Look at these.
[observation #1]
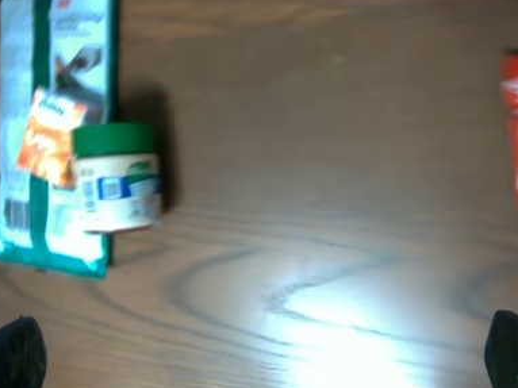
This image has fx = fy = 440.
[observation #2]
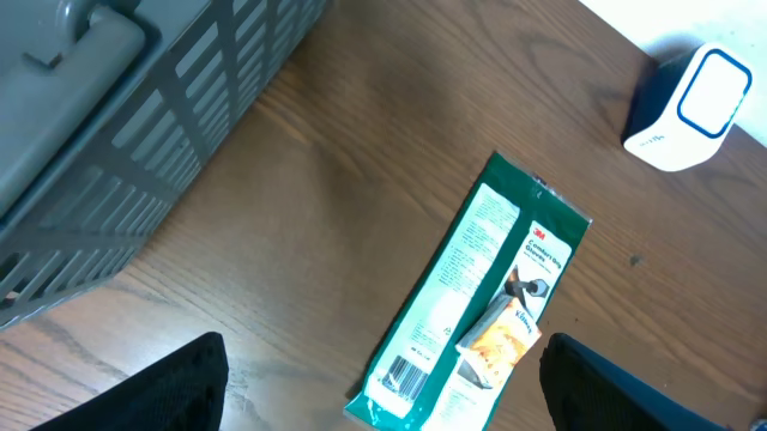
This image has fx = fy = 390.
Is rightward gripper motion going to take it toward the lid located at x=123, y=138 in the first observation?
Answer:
No.
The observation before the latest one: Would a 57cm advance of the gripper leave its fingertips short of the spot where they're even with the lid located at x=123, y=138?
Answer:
No.
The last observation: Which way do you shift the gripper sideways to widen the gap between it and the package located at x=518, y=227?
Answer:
Left.
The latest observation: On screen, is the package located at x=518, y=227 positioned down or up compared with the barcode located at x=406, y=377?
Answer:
Up.
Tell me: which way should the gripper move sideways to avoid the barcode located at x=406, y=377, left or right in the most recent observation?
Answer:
Left.
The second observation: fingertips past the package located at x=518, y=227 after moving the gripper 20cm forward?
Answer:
No.
